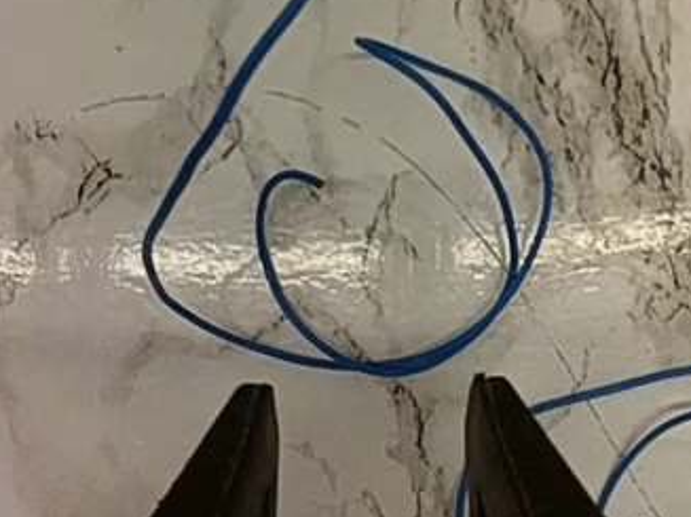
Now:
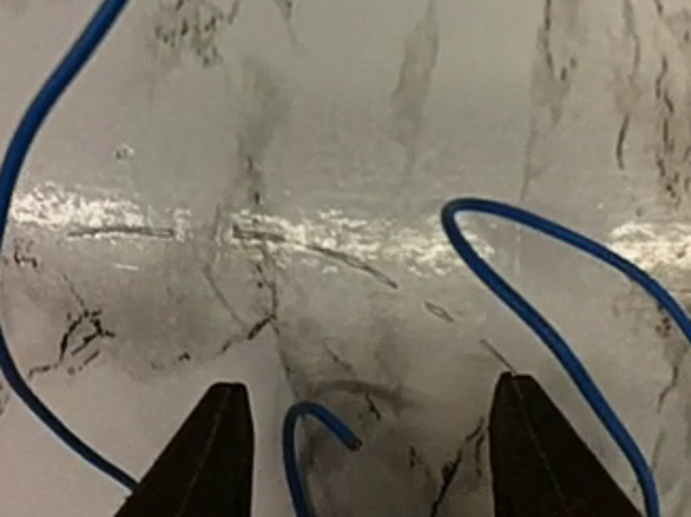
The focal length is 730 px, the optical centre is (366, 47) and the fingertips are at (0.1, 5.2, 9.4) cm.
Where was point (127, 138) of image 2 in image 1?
[124, 37]
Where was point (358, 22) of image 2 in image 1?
out of view
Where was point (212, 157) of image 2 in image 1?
[189, 42]
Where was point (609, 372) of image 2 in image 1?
[465, 149]
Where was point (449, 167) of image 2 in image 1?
[348, 32]
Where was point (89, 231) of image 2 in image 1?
[98, 105]
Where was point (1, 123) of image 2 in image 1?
[18, 41]
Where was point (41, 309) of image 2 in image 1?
[60, 169]
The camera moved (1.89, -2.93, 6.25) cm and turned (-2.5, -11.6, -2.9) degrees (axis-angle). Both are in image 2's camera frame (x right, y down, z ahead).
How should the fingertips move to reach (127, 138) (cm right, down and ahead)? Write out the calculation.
Same point in image 1: (124, 37)
Lens distortion: small
Corrected for the turn = (124, 37) rotated by (2.5, 11.6, 2.9) degrees = (281, -2)
Parallax in x = 281 - 127 = 154 px
Pixels from centre = 281 - 366 = -85 px
Depth = (focal length × move right - pixels from centre × move ahead) / parallax = (730 × 1.89 - (-85) × 6.25) / 154 = (1379.7 - (-531.25)) / 154 = 1910.95 / 154 = 12.4 cm
Right of the camera ≈ -4.2 cm
Down from the camera ≈ 1.6 cm
From the fingertips = (right, down, depth) - fingertips = (-4.2, 1.6, 12.4) - (0.1, 5.2, 9.4) = (-4.3, -3.6, 3.0) cm
If I closed now, would that point be between the fingertips? no
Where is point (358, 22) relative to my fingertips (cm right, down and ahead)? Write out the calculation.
Same point in image 1: out of view, so can't triangulate
Depth ≈ 12.0 cm
Right of the camera = (x - centre x) × depth / focal length = (358 - 366) × 12.0 / 730 = -0.1 cm
Down from the camera = (y - centre y) × depth / focal length = (22 - 47) × 12.0 / 730 = -0.4 cm
From the fingertips = (right, down, depth) - fingertips = (-0.1, -0.4, 12.0) - (0.1, 5.2, 9.4) = (-0.2, -5.6, 2.6) cm
If I closed now, would that point be between the fingertips? no
